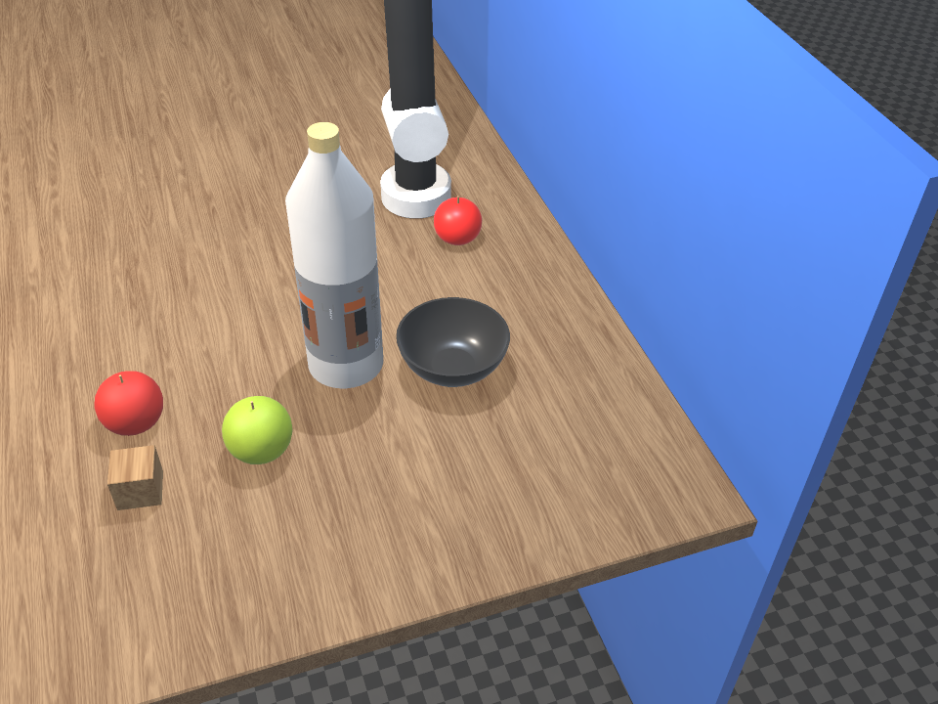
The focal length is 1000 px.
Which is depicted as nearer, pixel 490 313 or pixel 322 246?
pixel 322 246

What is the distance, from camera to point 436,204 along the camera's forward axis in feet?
4.448

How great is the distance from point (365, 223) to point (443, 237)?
0.312m

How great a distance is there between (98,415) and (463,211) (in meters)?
0.513

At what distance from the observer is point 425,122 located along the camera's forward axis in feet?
4.160

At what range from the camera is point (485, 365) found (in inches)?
45.49

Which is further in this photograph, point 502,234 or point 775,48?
point 502,234

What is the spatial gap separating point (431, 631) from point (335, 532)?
5.45 inches

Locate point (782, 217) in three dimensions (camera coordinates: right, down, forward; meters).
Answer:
(0.286, -0.123, 0.912)

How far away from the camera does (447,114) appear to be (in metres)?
1.556

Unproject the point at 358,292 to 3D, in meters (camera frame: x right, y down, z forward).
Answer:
(-0.116, -0.062, 1.046)

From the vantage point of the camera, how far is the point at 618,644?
161.7 cm

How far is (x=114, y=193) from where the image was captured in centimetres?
139.6

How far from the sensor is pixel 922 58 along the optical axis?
124.46 inches

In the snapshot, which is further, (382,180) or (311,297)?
(382,180)

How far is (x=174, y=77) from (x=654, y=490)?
1.068 m

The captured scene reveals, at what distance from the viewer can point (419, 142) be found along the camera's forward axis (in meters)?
1.286
